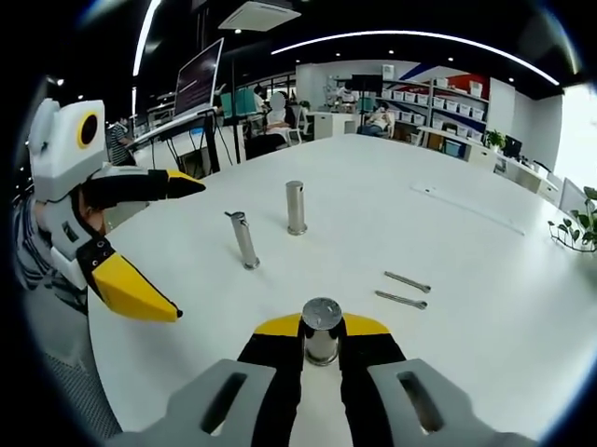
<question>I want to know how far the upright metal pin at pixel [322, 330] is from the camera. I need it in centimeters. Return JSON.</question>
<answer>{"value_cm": 8.5}</answer>
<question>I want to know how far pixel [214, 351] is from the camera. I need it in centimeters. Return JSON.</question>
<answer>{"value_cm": 12.1}</answer>
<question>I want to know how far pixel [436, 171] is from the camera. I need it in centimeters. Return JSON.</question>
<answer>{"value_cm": 47.9}</answer>
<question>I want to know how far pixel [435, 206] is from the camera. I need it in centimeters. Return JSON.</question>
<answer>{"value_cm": 30.5}</answer>
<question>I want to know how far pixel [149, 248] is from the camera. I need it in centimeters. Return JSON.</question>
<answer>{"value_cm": 22.1}</answer>
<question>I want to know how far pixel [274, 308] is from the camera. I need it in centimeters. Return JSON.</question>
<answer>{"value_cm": 15.9}</answer>
